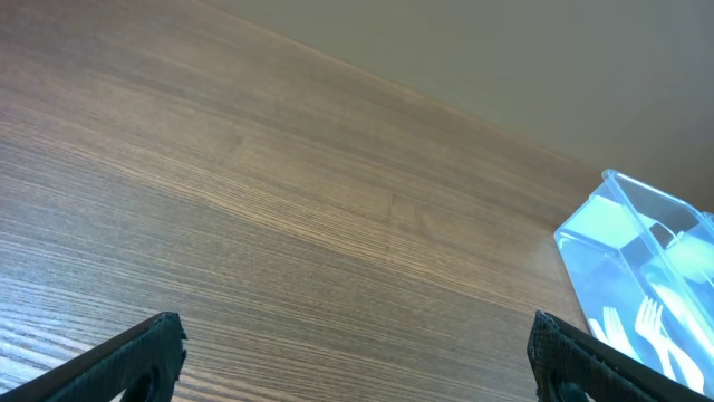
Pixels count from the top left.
- tool tip to the white fork seen at (648, 323): 42.9 centimeters.
